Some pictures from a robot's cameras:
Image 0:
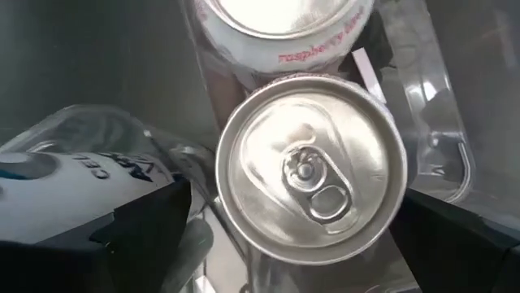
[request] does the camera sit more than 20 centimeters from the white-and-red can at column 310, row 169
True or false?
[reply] false
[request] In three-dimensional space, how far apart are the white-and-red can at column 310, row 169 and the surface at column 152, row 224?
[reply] Taking depth into account, the white-and-red can at column 310, row 169 and the surface at column 152, row 224 are 5.3 centimeters apart.
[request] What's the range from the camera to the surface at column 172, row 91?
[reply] Along the camera's viewing axis, the surface at column 172, row 91 is 23.3 centimeters out.
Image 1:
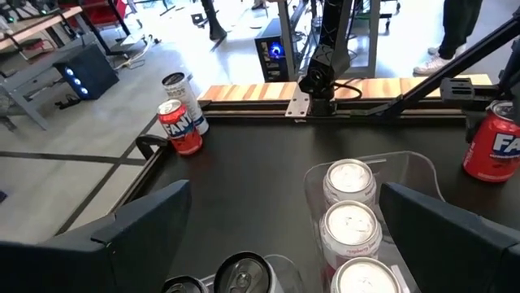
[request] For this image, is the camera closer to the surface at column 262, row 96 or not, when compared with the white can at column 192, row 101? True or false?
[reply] false
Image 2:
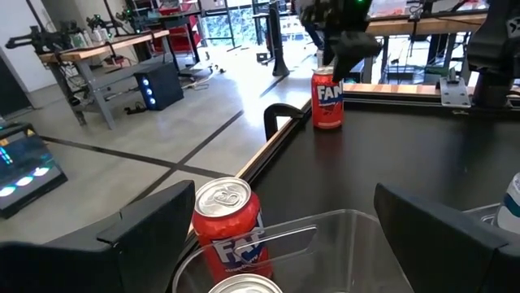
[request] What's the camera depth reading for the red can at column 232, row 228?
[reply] Measured from the camera, the red can at column 232, row 228 is 22.5 centimeters away.
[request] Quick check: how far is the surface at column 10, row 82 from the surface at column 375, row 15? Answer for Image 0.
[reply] A straight line from the surface at column 10, row 82 to the surface at column 375, row 15 would be 33.7 centimeters long.
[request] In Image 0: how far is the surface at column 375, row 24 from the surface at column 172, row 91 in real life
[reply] As the crow flies, the surface at column 172, row 91 to the surface at column 375, row 24 is 18.3 centimeters.
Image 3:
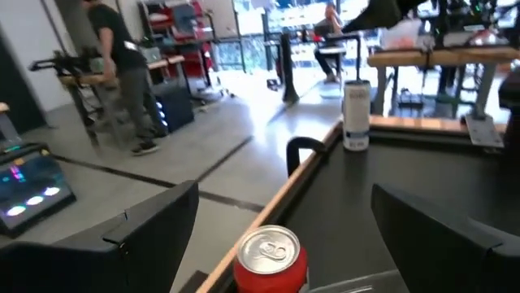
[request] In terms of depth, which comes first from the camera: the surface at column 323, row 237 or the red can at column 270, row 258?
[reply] The nearer to the camera, of the surface at column 323, row 237 and the red can at column 270, row 258, is the red can at column 270, row 258.
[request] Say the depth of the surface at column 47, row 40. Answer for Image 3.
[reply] The z-distance from the camera to the surface at column 47, row 40 is 366.8 centimeters.
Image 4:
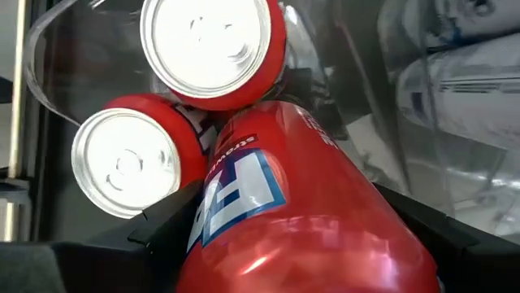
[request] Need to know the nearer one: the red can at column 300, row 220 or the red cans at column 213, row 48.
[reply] Between the red can at column 300, row 220 and the red cans at column 213, row 48, the one that comes first in depth is the red can.
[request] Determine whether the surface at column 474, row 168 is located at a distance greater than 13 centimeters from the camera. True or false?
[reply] true
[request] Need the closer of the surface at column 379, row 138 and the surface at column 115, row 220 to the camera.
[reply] Looking at the surface at column 379, row 138 and the surface at column 115, row 220, what sits nearer the lens is the surface at column 379, row 138.
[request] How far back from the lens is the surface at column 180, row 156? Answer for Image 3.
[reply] The distance from the camera to the surface at column 180, row 156 is 256.7 centimeters.
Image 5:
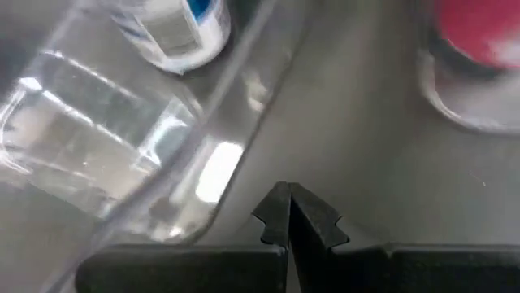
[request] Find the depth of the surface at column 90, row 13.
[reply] Looking through the camera, the surface at column 90, row 13 is about 17.3 centimeters away.
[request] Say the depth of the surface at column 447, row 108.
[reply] The distance between the lens and the surface at column 447, row 108 is 14.7 centimeters.
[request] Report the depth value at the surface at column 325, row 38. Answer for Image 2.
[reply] The z-distance from the camera to the surface at column 325, row 38 is 43.2 centimeters.
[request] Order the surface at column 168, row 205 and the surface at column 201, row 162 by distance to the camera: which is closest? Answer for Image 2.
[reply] Comparing the surface at column 168, row 205 and the surface at column 201, row 162, the smaller distance from the camera belongs to the surface at column 168, row 205.
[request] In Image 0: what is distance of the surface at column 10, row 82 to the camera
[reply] The image puts the surface at column 10, row 82 at a depth of 24.6 centimeters.
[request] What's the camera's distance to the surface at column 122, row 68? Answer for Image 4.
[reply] The surface at column 122, row 68 is at a depth of 24.3 centimeters.
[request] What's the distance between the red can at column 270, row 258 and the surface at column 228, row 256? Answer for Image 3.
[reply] The estimated distance from the surface at column 228, row 256 to the red can at column 270, row 258 is 17.2 centimeters.
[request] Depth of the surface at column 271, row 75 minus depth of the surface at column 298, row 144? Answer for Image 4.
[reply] Measured from the camera, the surface at column 271, row 75 sits behind the surface at column 298, row 144 by 2.6 centimeters.
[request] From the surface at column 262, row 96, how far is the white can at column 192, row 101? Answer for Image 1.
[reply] The straight-line distance between the surface at column 262, row 96 and the white can at column 192, row 101 is 22.6 centimeters.
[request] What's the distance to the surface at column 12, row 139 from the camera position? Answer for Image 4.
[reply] The surface at column 12, row 139 sits 24.2 centimeters from the camera.
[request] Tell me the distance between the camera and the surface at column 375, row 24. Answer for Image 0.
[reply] The camera is separated from the surface at column 375, row 24 by 21.8 centimeters.
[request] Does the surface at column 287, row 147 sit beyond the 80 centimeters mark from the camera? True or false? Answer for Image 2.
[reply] false
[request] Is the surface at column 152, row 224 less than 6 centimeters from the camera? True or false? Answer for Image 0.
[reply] false
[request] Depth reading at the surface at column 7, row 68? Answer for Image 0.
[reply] The distance between the lens and the surface at column 7, row 68 is 24.6 centimeters.
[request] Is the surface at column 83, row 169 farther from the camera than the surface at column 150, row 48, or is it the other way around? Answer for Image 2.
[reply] Of the pair the surface at column 83, row 169 and the surface at column 150, row 48, the one farther out is the surface at column 150, row 48.
